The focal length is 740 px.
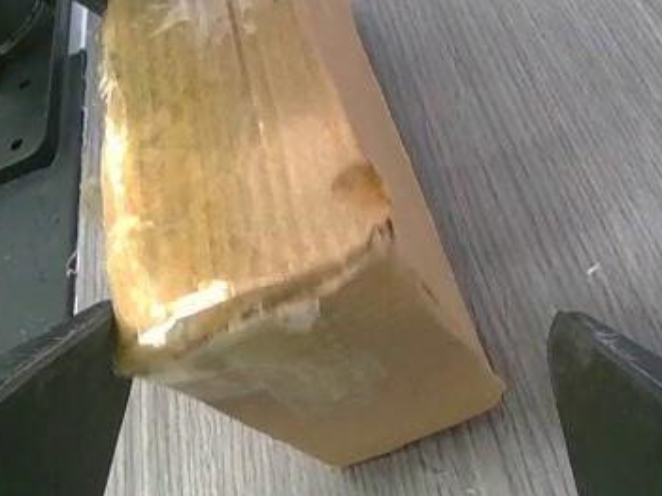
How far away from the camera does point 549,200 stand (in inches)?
8.65

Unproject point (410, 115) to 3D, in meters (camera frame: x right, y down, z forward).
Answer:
(0.028, -0.046, 0.258)

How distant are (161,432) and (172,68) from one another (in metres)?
0.122

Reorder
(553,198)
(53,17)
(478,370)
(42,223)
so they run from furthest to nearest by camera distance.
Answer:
(53,17), (42,223), (553,198), (478,370)

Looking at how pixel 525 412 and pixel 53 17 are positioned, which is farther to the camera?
pixel 53 17

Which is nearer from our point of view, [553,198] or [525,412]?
[525,412]

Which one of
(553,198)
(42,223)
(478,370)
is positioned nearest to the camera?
(478,370)

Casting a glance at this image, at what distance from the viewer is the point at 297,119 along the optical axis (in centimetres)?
14.1

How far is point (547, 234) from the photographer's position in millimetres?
214

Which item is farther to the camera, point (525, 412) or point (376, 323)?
point (525, 412)

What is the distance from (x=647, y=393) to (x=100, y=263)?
22.2 cm

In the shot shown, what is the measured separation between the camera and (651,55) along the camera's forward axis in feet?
0.760

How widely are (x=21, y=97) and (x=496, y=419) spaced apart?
26.3 cm

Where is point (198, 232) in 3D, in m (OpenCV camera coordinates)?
(-0.024, -0.003, 0.133)

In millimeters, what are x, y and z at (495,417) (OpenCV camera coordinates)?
(43, 45, 193)

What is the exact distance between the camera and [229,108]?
147 mm

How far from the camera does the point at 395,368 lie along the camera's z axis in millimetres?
154

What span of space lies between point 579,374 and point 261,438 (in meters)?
0.113

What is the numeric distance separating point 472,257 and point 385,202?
0.096 metres

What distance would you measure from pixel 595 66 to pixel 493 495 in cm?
14.0

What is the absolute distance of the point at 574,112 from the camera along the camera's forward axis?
0.762 ft

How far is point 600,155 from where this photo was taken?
0.220m

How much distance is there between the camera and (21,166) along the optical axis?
32.1 cm
